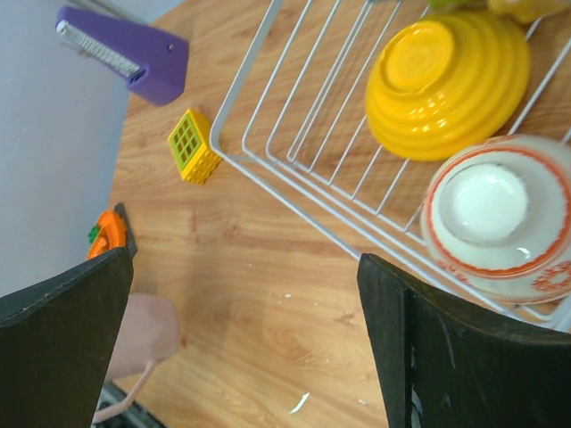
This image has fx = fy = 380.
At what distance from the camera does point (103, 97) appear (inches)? Approximately 30.9 inches.
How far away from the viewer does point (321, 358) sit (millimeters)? Approximately 372 millimeters.
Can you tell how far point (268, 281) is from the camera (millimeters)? Approximately 438 millimeters.
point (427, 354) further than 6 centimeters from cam Yes.
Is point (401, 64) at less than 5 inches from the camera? No.
